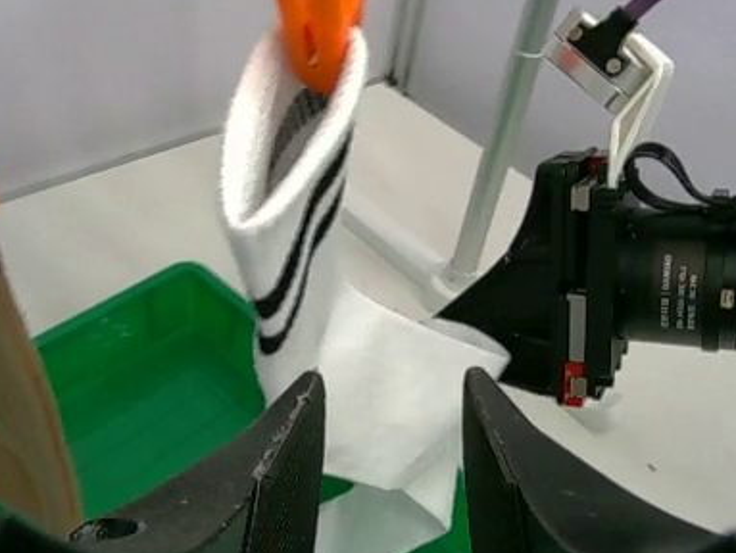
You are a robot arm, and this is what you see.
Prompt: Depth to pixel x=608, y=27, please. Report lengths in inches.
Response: about 11.0 inches

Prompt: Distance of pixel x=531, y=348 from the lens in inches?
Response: about 12.9 inches

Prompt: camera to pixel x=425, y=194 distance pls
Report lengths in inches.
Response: about 32.5 inches

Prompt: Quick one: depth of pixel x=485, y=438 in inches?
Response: about 4.3 inches

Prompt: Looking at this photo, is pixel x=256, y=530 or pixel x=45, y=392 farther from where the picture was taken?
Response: pixel x=45, y=392

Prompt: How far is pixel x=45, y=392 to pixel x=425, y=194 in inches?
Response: about 25.1 inches

